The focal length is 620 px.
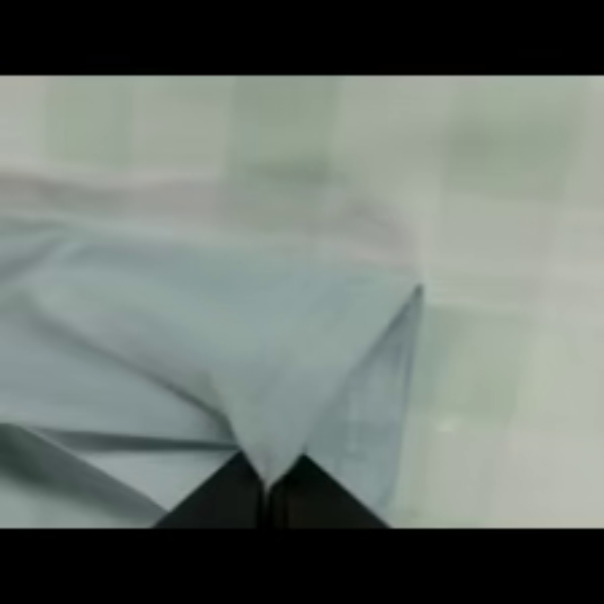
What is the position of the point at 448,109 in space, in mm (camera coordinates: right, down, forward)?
(62, -76, 207)

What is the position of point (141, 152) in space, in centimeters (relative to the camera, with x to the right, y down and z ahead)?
(-4.6, -7.0, 23.7)

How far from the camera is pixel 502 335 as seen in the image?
0.703 ft

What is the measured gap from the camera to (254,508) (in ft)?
0.514

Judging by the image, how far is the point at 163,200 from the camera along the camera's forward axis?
0.780 feet

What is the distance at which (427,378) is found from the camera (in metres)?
0.224

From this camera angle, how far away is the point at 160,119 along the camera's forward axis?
23.3cm

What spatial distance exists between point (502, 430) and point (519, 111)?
0.108 m

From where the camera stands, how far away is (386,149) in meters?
0.214

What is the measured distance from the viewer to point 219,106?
22.6 cm

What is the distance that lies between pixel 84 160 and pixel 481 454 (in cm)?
18.7

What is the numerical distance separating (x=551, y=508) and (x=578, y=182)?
11.3 cm

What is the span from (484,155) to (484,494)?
120 millimetres

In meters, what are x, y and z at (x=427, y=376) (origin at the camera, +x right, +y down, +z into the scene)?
(0.060, 0.015, 0.224)

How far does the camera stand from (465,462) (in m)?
0.226

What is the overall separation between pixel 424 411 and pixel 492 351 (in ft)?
0.105

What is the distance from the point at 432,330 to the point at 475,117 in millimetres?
73

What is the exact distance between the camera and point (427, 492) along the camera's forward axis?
232 mm
